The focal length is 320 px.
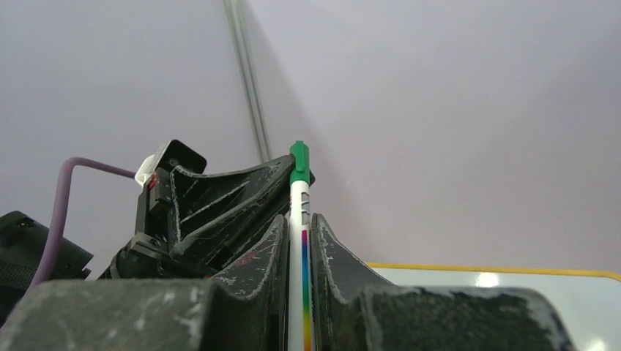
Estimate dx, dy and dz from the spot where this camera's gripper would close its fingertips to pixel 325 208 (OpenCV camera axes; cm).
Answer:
(4.6, 6.8, 75.7)

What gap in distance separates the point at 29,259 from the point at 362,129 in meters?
0.669

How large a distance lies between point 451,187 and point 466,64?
255 millimetres

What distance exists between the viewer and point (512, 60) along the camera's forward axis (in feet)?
1.847

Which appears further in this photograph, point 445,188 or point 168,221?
point 445,188

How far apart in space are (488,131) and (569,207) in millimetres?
198

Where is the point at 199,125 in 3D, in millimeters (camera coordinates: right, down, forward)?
(-278, -131, 790)

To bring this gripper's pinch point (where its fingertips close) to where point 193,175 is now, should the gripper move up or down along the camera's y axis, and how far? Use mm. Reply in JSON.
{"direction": "up", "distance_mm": 22}

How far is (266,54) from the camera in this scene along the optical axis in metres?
0.864

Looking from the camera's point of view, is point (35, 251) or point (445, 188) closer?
point (35, 251)

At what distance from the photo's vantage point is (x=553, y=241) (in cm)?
60.9

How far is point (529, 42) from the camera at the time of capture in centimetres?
54.3

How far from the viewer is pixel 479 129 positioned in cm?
62.6

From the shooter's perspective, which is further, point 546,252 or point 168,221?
point 546,252

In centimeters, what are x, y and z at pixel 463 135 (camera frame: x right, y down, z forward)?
(31.4, -8.6, 64.6)

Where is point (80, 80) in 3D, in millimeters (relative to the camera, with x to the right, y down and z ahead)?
(-430, -182, 584)

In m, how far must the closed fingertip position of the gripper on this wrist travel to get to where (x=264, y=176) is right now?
0.051

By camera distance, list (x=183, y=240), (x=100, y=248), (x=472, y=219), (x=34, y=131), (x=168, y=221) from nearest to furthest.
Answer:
(x=183, y=240) < (x=168, y=221) < (x=34, y=131) < (x=100, y=248) < (x=472, y=219)

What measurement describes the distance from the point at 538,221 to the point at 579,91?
0.248m

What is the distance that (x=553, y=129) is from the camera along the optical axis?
559 millimetres

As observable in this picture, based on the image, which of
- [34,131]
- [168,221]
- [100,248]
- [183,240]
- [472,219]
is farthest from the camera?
[472,219]

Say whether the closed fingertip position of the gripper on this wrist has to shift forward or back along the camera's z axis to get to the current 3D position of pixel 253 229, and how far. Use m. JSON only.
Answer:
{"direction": "forward", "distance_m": 0.043}

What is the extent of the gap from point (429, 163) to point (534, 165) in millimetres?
194

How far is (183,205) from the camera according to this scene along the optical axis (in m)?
0.220

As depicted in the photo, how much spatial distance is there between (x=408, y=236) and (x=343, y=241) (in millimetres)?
197

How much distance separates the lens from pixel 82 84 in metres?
0.586

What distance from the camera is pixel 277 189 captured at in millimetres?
184
